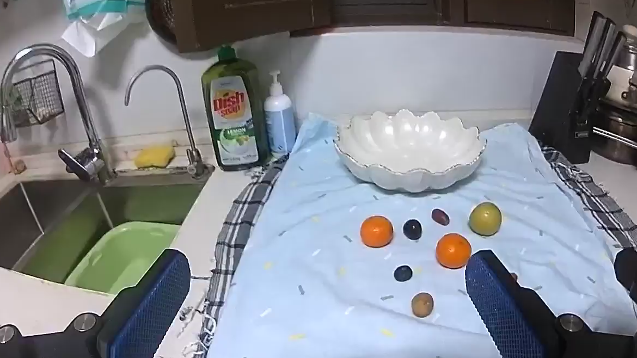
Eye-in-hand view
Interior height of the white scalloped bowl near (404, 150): 61 millimeters
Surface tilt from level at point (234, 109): 90°
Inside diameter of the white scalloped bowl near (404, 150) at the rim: 267 millimeters
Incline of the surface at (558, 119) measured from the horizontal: 88°
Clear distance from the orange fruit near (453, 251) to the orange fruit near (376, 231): 67 millimeters
